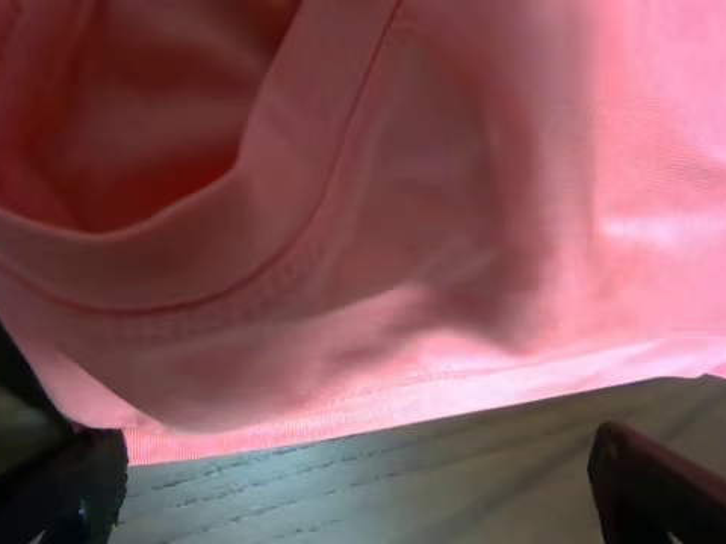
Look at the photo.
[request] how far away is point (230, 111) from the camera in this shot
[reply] Depth: 0.084 m.
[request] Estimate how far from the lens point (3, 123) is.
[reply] Close to 0.072 m.
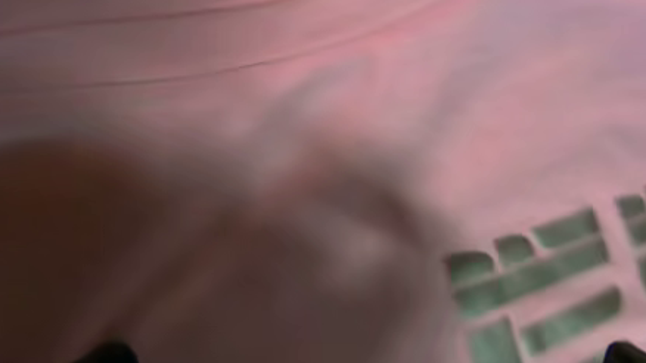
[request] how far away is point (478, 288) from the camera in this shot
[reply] Depth: 0.135 m.
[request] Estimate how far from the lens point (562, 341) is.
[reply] Close to 0.141 m.
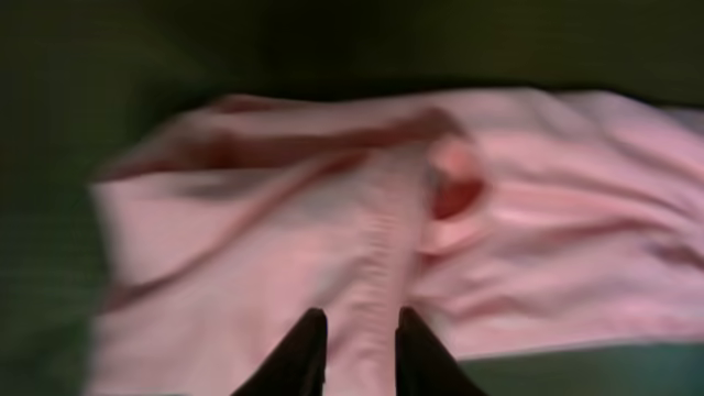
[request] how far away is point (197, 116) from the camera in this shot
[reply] Depth: 0.164 m.
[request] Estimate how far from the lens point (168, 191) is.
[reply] Close to 0.134 m.
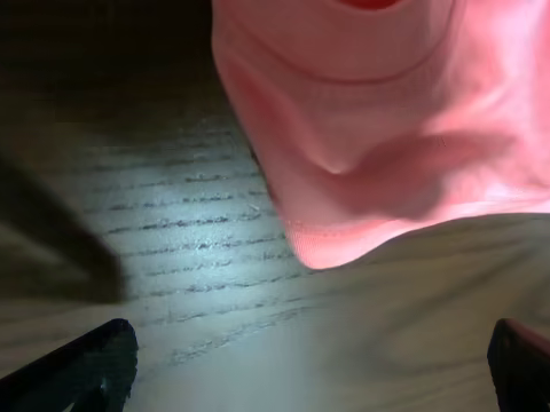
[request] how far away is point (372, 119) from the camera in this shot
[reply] Depth: 0.100 m.
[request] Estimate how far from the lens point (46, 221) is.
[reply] Close to 0.092 m.
